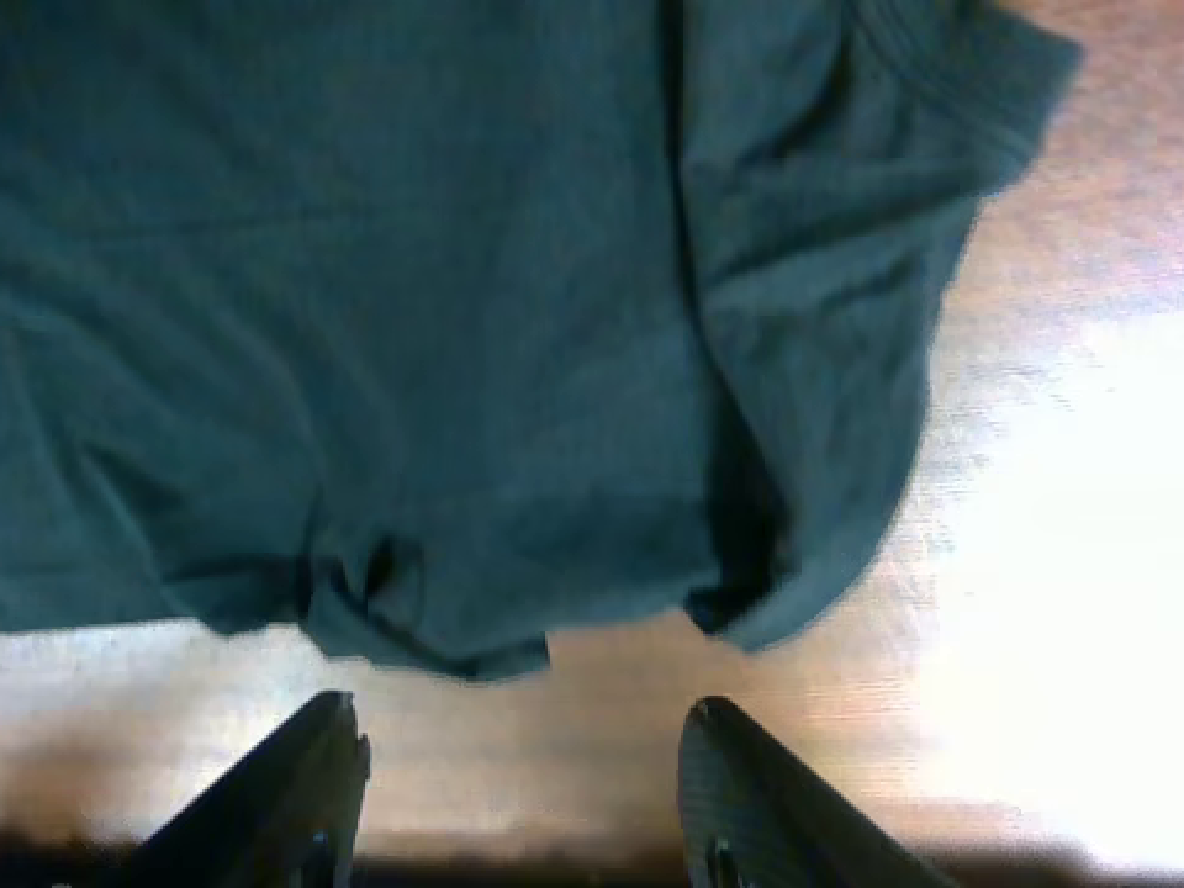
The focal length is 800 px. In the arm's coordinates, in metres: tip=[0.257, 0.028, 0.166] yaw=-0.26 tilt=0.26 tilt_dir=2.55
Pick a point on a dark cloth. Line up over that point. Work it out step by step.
Dark cloth: at (368, 319)
Going straight down, the gripper lands at: (655, 378)
Offset right in the picture: about -0.098 m
Offset up in the picture: about 0.012 m
Picture right, in the arm's axes = (cos(yaw), sin(yaw)) = (cos(-0.26), sin(-0.26)) = (0.966, -0.257)
Picture up, in the arm's axes = (-sin(yaw), cos(yaw)) = (0.257, 0.966)
Move = offset right * picture right + offset up * picture up = -0.098 * (0.966, -0.257) + 0.012 * (0.257, 0.966) = (-0.092, 0.037) m
New position = tip + move = (0.257, 0.028) + (-0.092, 0.037) = (0.165, 0.065) m
Length of the move = sqrt((-0.092)^2 + 0.037^2) = 0.099 m
Lined up before the move (within 0.02 m)? 0.099 >= 0.02, so no
